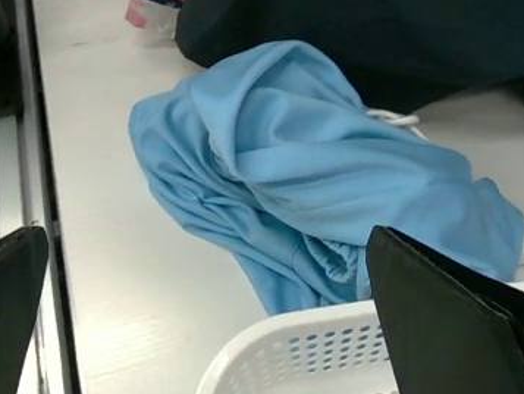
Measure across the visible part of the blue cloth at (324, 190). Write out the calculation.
True span: about 15.9 cm
Endpoints: (244, 271), (389, 125)
Span in the image = sqrt((389 - 244)^2 + (271 - 125)^2) = 206 px
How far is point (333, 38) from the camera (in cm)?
44.8
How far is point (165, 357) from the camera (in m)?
0.421
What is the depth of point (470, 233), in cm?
37.3
